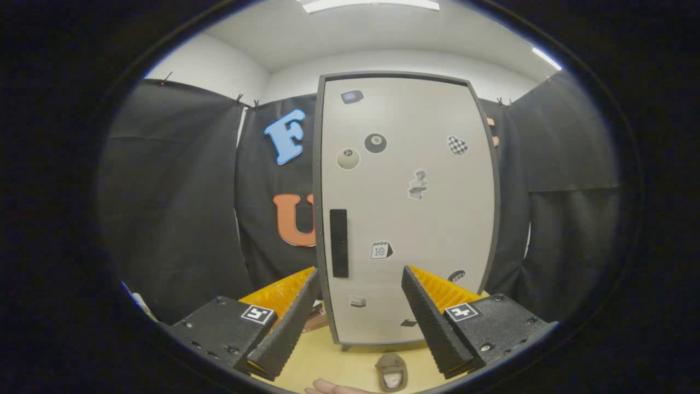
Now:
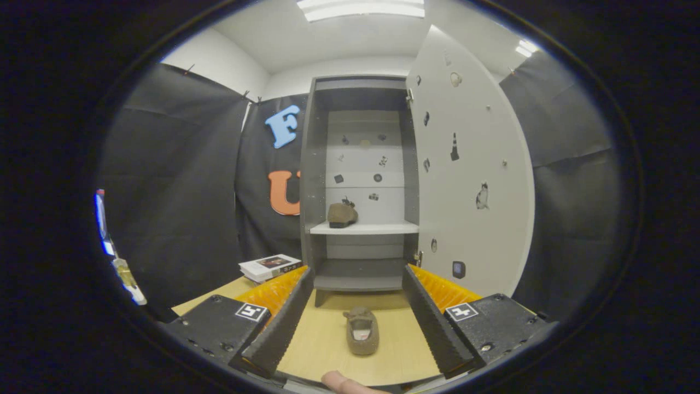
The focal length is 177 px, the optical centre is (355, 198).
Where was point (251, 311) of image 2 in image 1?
on the gripper
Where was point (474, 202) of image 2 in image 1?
hidden
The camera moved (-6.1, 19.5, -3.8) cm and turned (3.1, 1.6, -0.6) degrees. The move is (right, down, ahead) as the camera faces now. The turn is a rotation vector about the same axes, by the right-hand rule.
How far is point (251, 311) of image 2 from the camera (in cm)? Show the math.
In image 1: it moves with the camera, so can't triangulate
Estimated depth ≈ 5.9 cm
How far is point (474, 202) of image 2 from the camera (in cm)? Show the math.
In image 1: hidden, so can't triangulate
Estimated depth ≈ 24.2 cm
